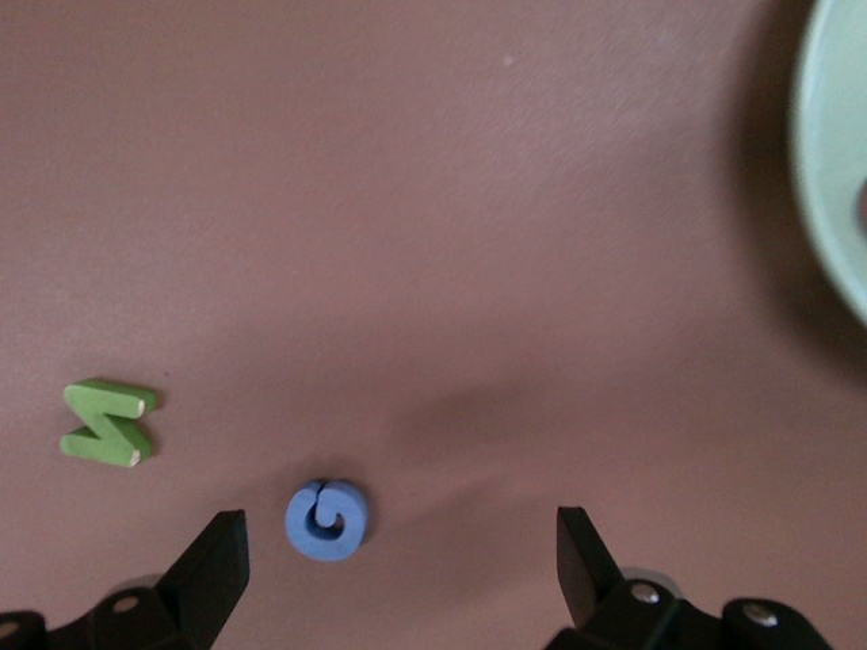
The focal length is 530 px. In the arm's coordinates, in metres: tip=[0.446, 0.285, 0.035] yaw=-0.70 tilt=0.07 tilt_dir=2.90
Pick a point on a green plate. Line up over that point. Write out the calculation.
Green plate: at (829, 111)
Where the gripper would land: (415, 462)
Offset right in the image ≈ 0.141 m
Offset up in the image ≈ 0.127 m
Image right, in the arm's axes = (cos(yaw), sin(yaw)) = (cos(-0.70), sin(-0.70)) = (0.765, -0.644)
Image up, in the arm's axes = (-sin(yaw), cos(yaw)) = (0.644, 0.765)
Move = offset right * image right + offset up * image up = 0.141 * (0.765, -0.644) + 0.127 * (0.644, 0.765) = (0.190, 0.006) m
New position = tip + move = (0.446, 0.285) + (0.190, 0.006) = (0.636, 0.291) m
Distance to move = sqrt(0.190^2 + 0.006^2) = 0.190 m
Lined up to begin with (within 0.02 m)? 0.190 >= 0.02, so no
